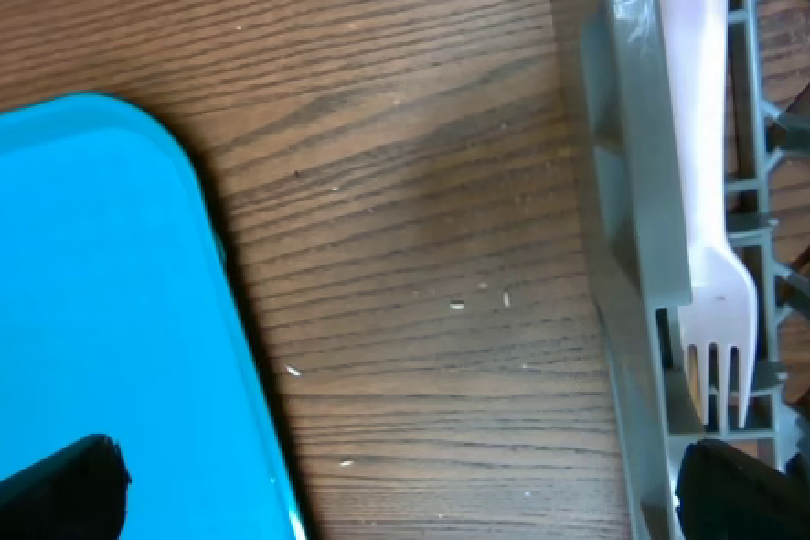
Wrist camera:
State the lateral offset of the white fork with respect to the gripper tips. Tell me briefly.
About 9.8 cm right.
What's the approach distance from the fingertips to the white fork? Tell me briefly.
Estimated 8.6 cm.
